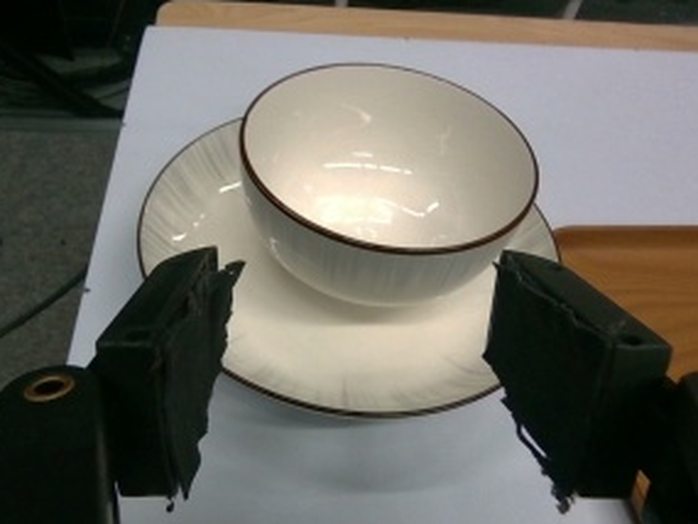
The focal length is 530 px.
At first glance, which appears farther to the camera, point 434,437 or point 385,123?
point 385,123

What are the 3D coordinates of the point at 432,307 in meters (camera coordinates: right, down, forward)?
(0.036, 0.020, 0.240)

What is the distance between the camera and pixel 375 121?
0.248m

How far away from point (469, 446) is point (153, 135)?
0.234 metres

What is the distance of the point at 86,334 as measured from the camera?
20.9 cm

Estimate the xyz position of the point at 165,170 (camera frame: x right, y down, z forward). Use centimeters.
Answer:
(-8.3, -4.1, 23.5)

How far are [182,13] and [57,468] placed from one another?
1.522 ft

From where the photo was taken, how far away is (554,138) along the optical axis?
1.174ft

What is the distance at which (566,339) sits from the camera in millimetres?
81

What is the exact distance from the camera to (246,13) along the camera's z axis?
0.453 meters

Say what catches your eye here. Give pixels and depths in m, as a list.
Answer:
- bowl (390, 162): 0.255 m

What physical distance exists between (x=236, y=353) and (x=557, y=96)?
12.34 inches

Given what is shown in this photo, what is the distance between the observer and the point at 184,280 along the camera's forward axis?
0.085 metres

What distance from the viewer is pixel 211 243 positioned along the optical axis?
0.241 metres

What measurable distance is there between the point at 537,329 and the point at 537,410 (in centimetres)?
1.3

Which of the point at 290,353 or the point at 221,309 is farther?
the point at 290,353

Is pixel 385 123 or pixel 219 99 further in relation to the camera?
pixel 219 99

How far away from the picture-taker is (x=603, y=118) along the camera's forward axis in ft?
1.261
